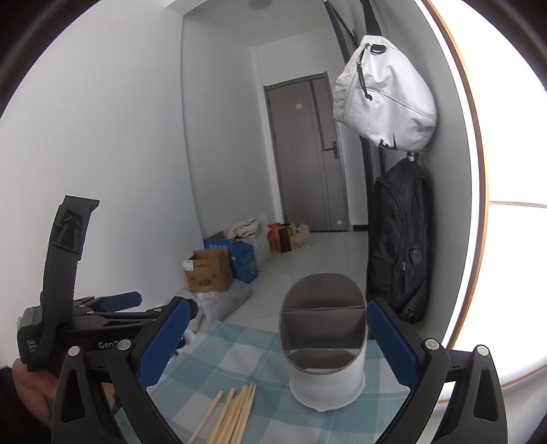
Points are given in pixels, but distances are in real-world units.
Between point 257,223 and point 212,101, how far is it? 3.9 ft
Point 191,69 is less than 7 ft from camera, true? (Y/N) Y
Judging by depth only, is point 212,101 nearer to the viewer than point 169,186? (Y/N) N
